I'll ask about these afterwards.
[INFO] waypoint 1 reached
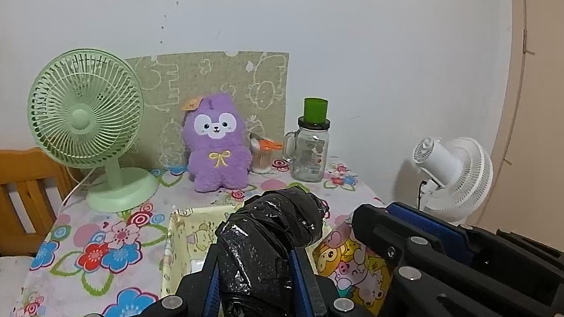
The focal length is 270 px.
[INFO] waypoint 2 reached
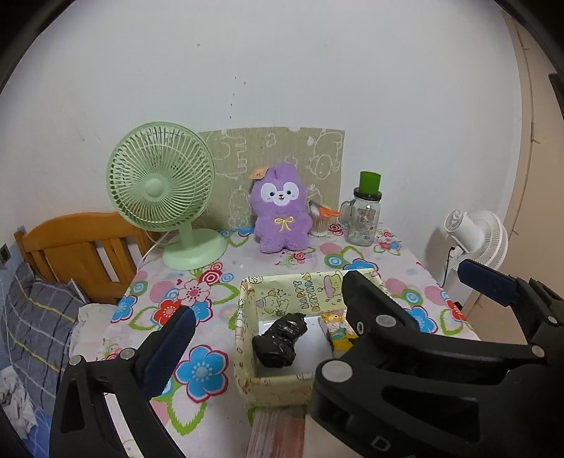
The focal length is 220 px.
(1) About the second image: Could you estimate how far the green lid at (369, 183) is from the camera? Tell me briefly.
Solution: It's about 46.5cm away.
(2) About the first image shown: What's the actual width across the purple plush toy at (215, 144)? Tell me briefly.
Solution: My estimate is 12.7cm.
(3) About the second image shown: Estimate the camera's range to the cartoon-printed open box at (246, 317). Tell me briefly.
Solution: Its depth is about 25.1cm.
